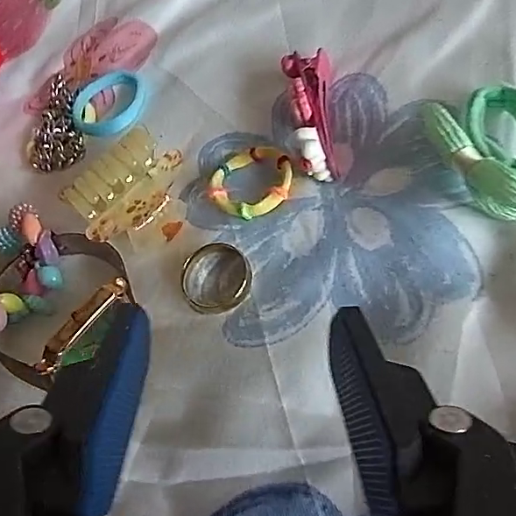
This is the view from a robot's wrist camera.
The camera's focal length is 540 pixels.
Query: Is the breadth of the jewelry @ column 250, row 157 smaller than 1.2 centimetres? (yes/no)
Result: No
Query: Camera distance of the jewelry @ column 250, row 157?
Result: It's 19.5 centimetres away.
